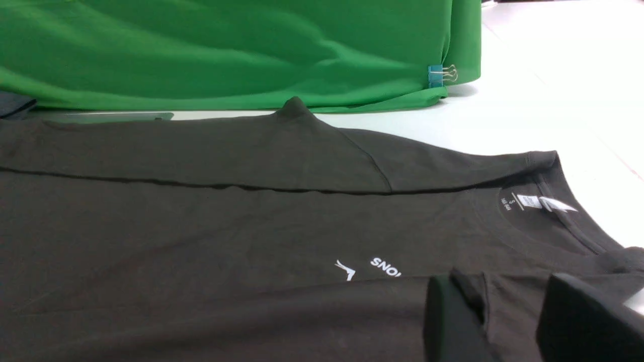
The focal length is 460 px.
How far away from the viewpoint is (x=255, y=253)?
394 mm

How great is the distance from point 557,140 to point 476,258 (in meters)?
0.250

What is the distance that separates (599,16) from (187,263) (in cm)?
110.2

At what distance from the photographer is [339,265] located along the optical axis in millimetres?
378

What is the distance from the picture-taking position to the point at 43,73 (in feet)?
2.238

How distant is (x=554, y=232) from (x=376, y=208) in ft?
0.516

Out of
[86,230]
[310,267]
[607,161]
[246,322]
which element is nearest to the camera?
[246,322]

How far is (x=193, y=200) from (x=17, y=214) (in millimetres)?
178

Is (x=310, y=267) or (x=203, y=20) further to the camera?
(x=203, y=20)

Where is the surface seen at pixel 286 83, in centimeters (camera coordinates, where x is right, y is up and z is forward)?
(-6.6, 15.5, 66.4)

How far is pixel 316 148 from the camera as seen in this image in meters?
0.551

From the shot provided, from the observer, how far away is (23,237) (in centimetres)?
43.0

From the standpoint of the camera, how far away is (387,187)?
0.471 meters

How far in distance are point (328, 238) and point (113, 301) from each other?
17.9cm

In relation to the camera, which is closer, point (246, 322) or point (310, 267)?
point (246, 322)

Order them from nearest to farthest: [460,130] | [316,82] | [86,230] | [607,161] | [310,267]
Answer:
[310,267] → [86,230] → [607,161] → [460,130] → [316,82]

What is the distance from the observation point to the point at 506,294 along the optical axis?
0.336 meters

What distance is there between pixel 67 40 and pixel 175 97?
0.545 ft

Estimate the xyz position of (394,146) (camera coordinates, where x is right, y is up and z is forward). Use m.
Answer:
(0.076, 0.052, 0.545)

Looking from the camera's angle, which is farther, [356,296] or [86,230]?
[86,230]

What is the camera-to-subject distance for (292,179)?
49.2 cm

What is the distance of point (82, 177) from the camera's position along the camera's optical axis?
0.518m

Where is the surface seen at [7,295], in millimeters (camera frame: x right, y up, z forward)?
(-258, -85, 364)
